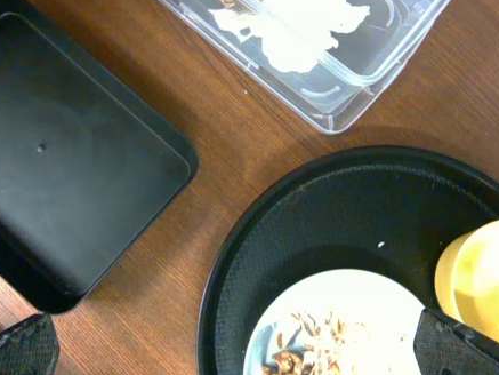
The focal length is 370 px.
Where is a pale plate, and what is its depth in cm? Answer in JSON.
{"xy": [369, 300], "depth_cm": 34.6}
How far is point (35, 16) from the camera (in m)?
0.353
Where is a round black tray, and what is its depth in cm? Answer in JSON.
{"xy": [371, 208], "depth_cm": 36.5}
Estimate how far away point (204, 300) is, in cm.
33.3
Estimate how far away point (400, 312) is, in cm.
34.6
